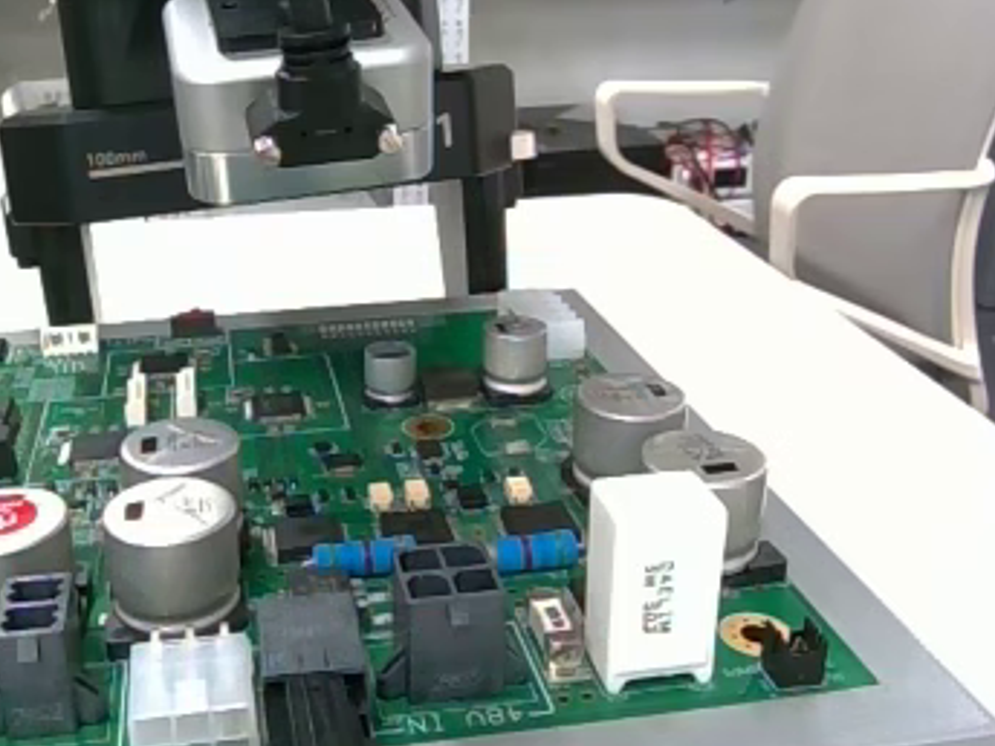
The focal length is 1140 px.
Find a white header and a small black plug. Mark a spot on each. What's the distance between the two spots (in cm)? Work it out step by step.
White header: pixel (192, 706), depth ≈ 13.7 cm
Small black plug: pixel (313, 686), depth ≈ 13.3 cm
Gap in the image plane ≈ 1.5 cm
Depth gap = 13.7 - 13.3 = 0.4 cm
Distance = √(gap in the image plane² + depth gap²) = √(1.5² + 0.4²) = 1.6 cm
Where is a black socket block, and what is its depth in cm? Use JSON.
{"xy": [449, 614], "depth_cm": 14.8}
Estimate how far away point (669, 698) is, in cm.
15.1
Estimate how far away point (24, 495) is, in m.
0.169
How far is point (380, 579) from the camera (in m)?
0.177
